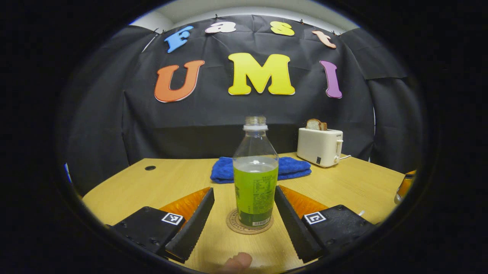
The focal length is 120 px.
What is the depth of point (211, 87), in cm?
50.0
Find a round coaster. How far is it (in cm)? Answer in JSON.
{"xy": [234, 225], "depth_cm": 16.6}
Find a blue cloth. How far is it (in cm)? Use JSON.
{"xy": [294, 168], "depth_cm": 34.8}
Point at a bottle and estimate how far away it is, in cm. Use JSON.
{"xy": [254, 159], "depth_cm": 12.7}
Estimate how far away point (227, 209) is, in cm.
21.6
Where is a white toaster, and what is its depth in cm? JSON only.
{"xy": [319, 148], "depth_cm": 40.9}
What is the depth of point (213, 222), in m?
0.172
